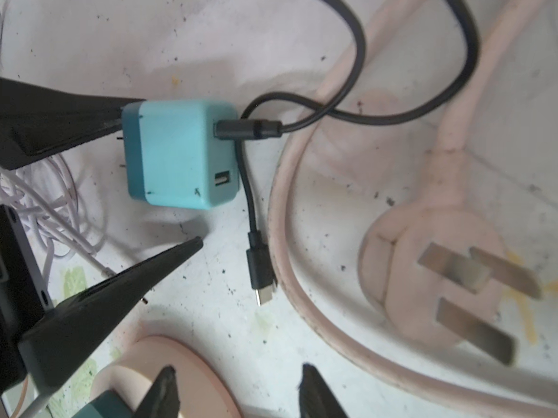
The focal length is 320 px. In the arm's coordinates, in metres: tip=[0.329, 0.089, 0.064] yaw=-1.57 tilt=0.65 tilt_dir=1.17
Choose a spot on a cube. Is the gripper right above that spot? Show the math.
Cube: at (180, 156)
Where the gripper would land: (304, 302)
Gap right in the picture: about -0.043 m
Gap up in the picture: about 0.058 m
Picture right, in the arm's axes = (cos(yaw), sin(yaw)) = (cos(-1.57), sin(-1.57)) = (0.001, -1.000)
Picture up, in the arm's axes = (-sin(yaw), cos(yaw)) = (1.000, 0.001)
Move = gap right * picture right + gap up * picture up = -0.043 * (0.001, -1.000) + 0.058 * (1.000, 0.001) = (0.058, 0.043) m
Target = tip + move = (0.329, 0.089) + (0.058, 0.043) = (0.387, 0.132) m
Length of the move = sqrt(0.058^2 + 0.043^2) = 0.072 m
Lined up (within 0.02 m)? 0.072 >= 0.02, so no
